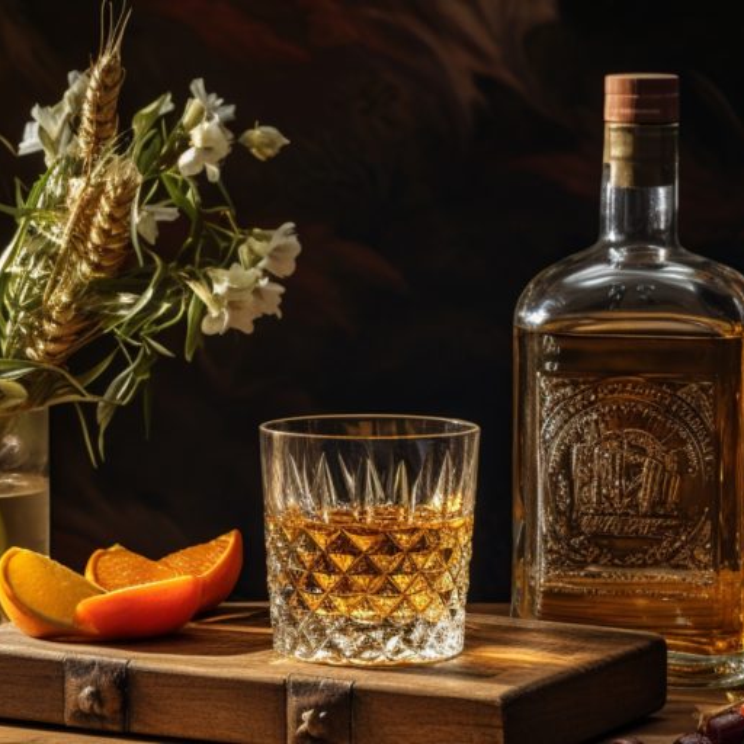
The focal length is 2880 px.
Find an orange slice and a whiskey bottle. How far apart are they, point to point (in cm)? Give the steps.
Orange slice: at (179, 563), depth ≈ 121.5 cm
Whiskey bottle: at (641, 419), depth ≈ 119.3 cm
Gap across the image ≈ 20.1 cm
Depth gap = 121.5 − 119.3 = 2.2 cm
Straight-line distance = √(gap across the image² + depth gap²) = √(20.1² + 2.2²) = 20.2 cm
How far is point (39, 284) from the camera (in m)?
1.224
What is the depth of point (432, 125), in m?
1.357
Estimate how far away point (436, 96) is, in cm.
135.4
